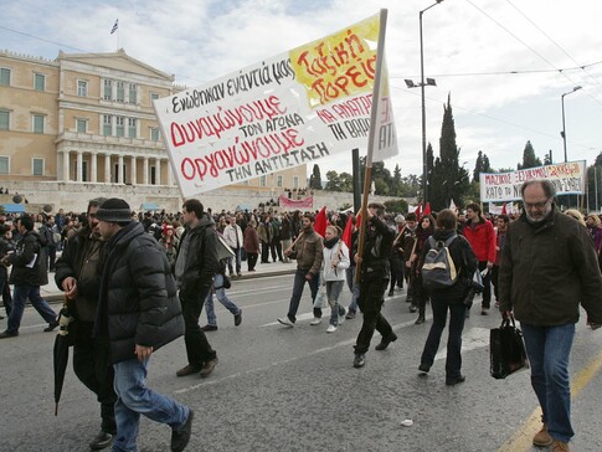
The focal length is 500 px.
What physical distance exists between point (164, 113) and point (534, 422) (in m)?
5.56

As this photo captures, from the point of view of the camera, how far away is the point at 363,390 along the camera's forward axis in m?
4.67

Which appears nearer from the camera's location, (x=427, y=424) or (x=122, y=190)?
(x=427, y=424)

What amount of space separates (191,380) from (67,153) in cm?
6237

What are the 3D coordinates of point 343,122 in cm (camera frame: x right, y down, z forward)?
(53, -129, 616)

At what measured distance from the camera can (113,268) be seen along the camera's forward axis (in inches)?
126

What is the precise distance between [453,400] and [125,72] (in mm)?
71928

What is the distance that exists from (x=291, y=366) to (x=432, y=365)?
1.54 metres

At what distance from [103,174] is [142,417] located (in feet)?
213

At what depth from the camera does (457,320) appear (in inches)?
196

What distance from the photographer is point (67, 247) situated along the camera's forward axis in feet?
13.3

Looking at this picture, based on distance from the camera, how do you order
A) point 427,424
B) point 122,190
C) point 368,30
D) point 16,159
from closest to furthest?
1. point 427,424
2. point 368,30
3. point 122,190
4. point 16,159

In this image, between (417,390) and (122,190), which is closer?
(417,390)

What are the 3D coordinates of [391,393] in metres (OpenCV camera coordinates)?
(0.84, 1.55, 4.59)

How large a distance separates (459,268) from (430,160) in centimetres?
6548

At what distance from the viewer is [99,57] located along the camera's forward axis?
217ft

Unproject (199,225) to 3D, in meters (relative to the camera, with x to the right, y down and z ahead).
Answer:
(-1.12, -0.01, 5.48)

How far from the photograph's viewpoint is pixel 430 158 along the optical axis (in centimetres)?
6765

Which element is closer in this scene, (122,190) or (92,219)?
(92,219)

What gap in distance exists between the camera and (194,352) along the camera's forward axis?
205 inches

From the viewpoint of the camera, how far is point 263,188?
76.9 meters

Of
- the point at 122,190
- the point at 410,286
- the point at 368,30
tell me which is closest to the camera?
the point at 368,30

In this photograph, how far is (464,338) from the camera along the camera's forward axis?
6.77 m
